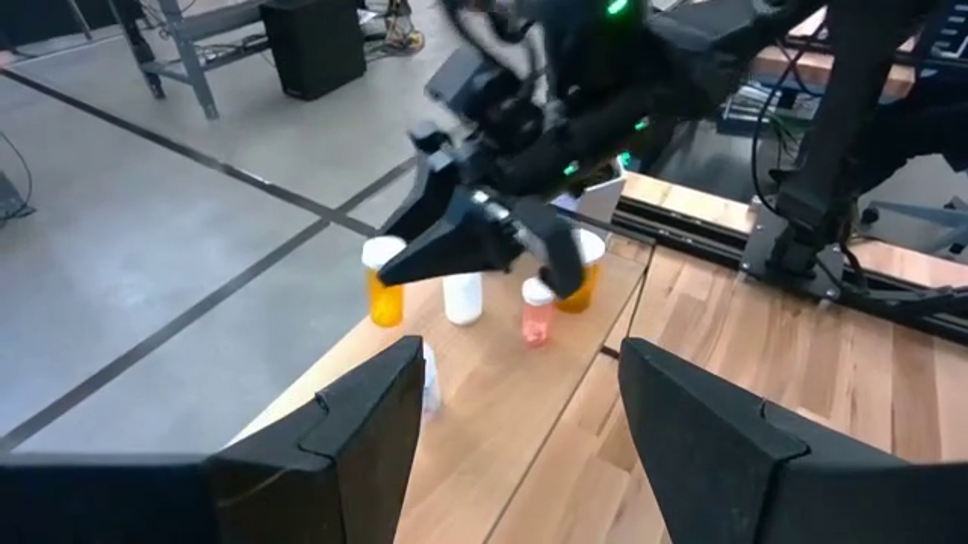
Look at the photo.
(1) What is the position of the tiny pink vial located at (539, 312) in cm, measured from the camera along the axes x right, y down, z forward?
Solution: (4.3, 2.9, 40.1)
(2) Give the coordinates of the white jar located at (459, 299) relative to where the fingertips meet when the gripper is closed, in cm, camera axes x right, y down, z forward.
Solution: (-3.4, 0.2, 31.9)
